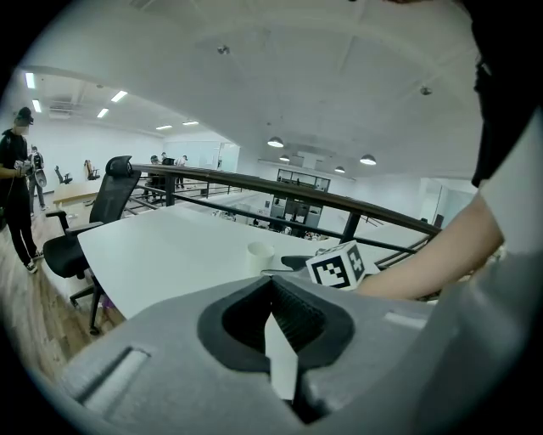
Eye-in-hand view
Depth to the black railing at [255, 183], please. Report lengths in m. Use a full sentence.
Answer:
Seen from the camera, the black railing at [255, 183] lies at a depth of 0.75 m.
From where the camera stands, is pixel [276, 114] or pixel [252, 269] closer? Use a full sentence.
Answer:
Between pixel [276, 114] and pixel [252, 269], the one closer to the camera is pixel [252, 269].
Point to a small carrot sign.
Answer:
I don't see any small carrot sign in this image.
